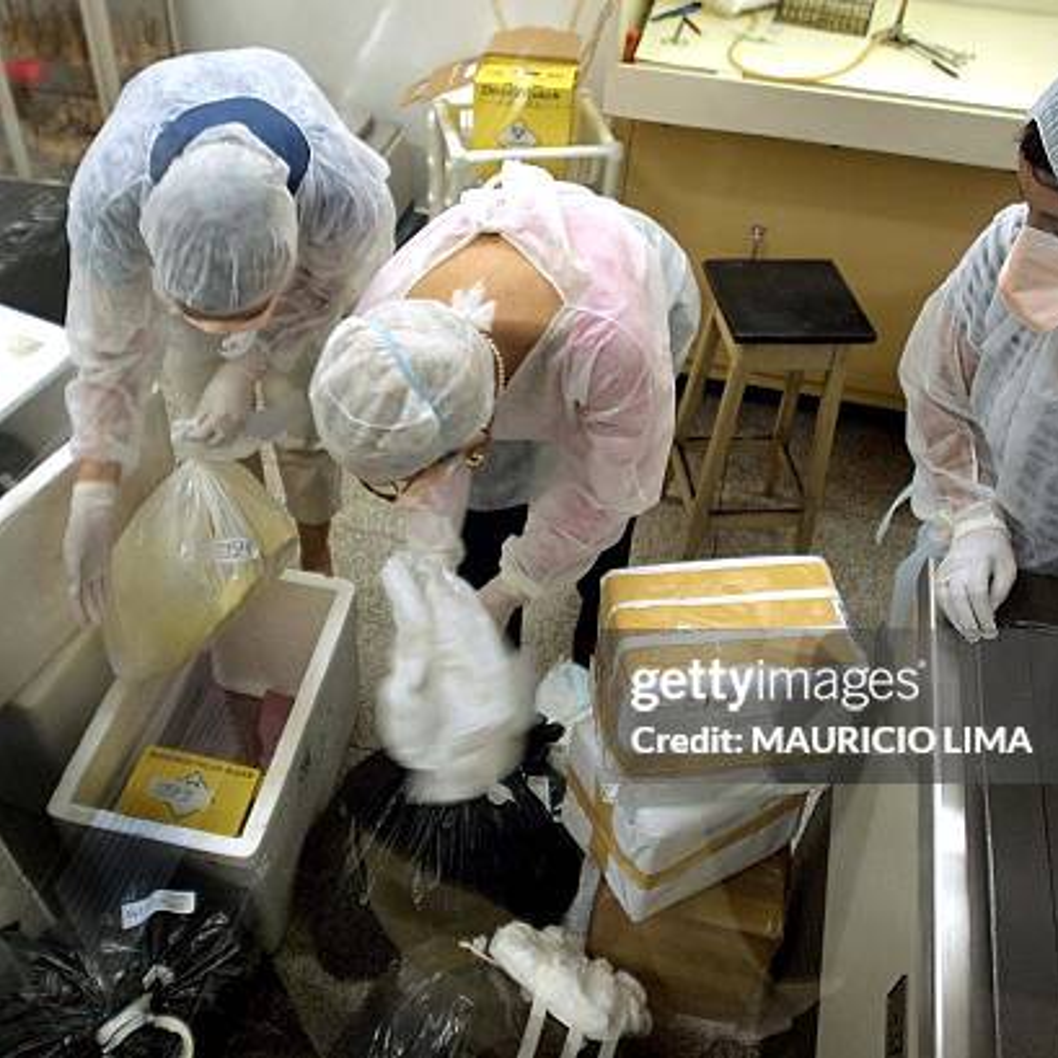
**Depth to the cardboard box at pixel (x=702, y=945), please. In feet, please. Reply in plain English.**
The cardboard box at pixel (x=702, y=945) sits about 6.7 ft away.

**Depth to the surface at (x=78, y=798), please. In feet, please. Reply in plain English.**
The surface at (x=78, y=798) sits about 6.7 ft away.

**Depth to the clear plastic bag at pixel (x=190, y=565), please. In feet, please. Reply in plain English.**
The clear plastic bag at pixel (x=190, y=565) sits about 7.0 ft away.

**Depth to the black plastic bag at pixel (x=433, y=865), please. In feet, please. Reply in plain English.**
The black plastic bag at pixel (x=433, y=865) sits about 7.0 ft away.

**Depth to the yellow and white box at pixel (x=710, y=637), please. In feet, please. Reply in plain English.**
The yellow and white box at pixel (x=710, y=637) sits about 5.8 ft away.

